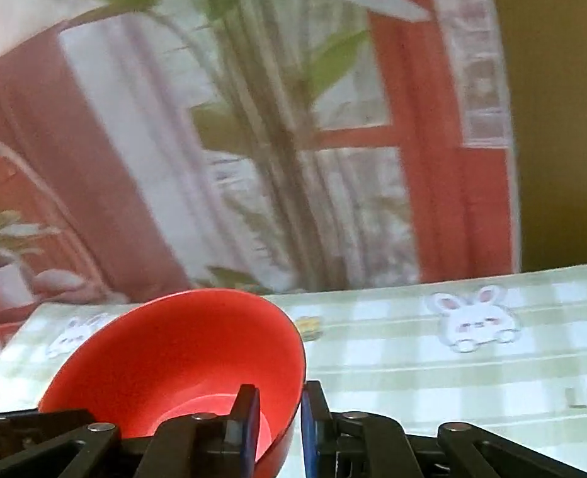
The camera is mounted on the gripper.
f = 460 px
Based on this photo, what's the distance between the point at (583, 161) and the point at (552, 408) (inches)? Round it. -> Just about 10 in.
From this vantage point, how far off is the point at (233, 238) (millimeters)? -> It's roughly 540 mm from the lens.
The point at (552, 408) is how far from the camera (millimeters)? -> Its depth is about 292 mm.
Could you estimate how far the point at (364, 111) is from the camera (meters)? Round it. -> It's 0.42 m away.
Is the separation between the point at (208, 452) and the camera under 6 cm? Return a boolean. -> false
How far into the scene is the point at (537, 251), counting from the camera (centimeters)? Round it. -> Approximately 47 cm.
